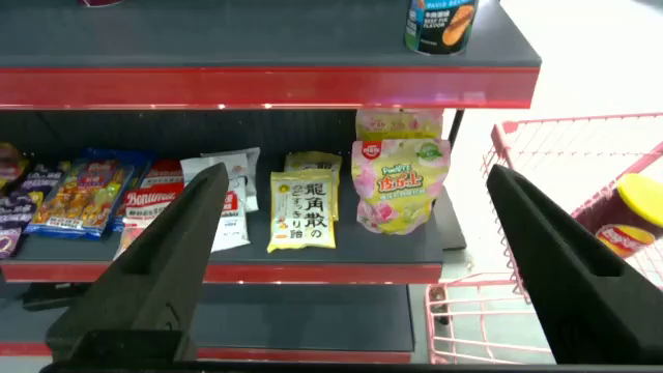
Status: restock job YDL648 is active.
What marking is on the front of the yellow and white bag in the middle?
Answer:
Large dark Asian characters
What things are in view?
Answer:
Snack and candy bags, cans, shelves, a pink wire basket or cart, gripper fingers
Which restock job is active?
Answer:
YDL648
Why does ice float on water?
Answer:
Ice floats because it is less dense than liquid water.
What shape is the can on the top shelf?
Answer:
Cylindrical
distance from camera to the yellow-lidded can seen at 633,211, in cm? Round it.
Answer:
36
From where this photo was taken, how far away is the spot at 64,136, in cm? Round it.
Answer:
80
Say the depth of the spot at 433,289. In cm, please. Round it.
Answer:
103
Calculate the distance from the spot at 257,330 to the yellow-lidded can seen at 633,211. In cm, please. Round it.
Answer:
88
